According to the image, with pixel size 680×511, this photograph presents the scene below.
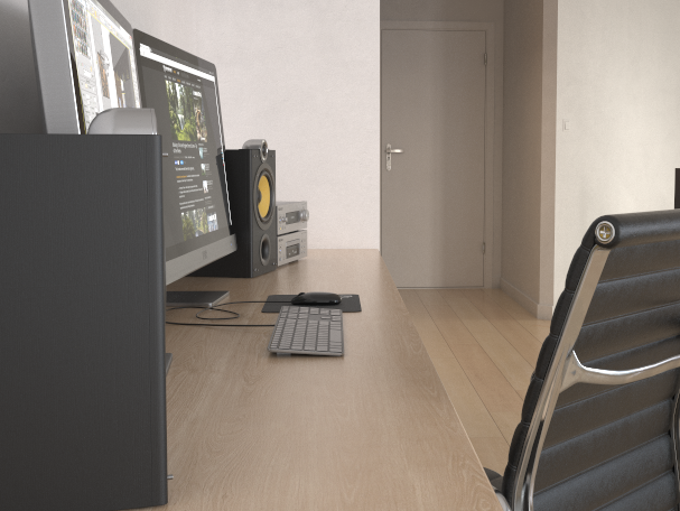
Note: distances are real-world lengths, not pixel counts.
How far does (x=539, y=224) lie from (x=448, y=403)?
17.6ft

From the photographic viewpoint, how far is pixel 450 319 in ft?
21.2

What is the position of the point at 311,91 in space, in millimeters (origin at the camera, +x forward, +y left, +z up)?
(3306, 92, 546)

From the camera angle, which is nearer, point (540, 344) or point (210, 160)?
point (210, 160)

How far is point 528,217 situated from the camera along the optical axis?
684cm

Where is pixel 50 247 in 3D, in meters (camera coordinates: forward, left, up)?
(0.85, 0.24, 0.01)

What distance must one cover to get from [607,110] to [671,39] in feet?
3.64

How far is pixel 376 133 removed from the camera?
3.32 metres

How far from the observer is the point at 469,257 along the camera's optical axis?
7970 millimetres

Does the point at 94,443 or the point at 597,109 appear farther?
the point at 597,109

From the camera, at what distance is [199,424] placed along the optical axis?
46.0 inches

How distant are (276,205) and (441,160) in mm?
5277

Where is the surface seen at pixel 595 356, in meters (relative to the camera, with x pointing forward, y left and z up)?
(1.28, -0.33, -0.13)

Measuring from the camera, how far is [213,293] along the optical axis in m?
2.22

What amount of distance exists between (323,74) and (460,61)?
4.72 metres

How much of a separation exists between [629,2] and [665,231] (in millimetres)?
6168

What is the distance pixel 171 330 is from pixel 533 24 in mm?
5334

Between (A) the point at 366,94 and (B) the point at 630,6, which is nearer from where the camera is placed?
(A) the point at 366,94

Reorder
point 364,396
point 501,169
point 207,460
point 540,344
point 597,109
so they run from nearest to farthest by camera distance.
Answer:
point 207,460 → point 364,396 → point 540,344 → point 597,109 → point 501,169

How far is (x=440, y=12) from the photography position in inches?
306

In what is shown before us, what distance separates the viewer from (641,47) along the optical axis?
7025mm

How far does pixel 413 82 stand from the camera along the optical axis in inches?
308

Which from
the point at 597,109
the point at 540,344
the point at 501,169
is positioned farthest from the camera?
the point at 501,169
